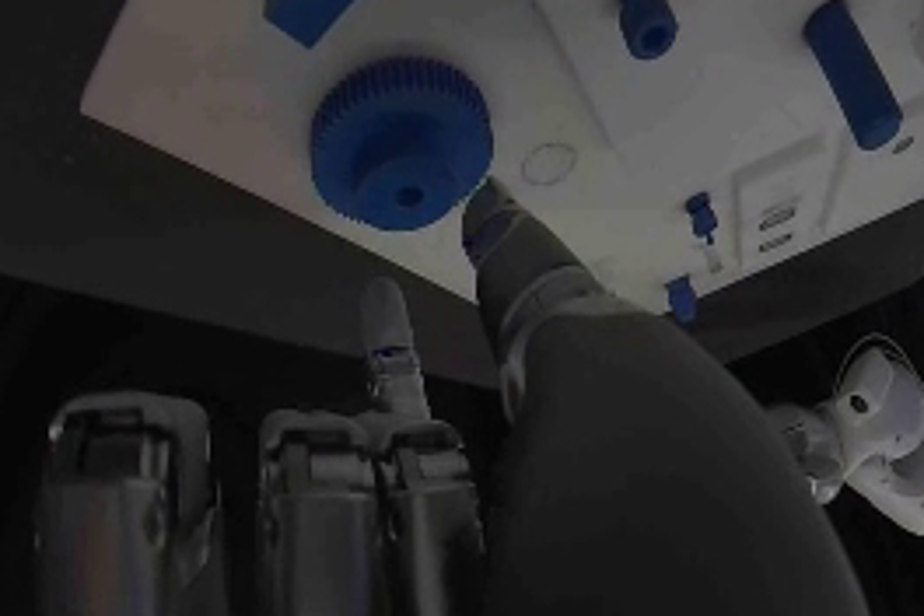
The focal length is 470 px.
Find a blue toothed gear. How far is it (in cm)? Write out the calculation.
Pixel: (400, 141)
Endpoints: (402, 61), (402, 229)
Size in pixels = 229 − 61 = 168 px
Actual size ≈ 4.9 cm
Distance = focal length × actual size / size in pixels = 470 × 4.9 / 168 = 13.7 cm
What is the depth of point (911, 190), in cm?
26.6
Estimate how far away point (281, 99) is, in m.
0.12
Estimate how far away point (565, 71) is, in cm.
14.1
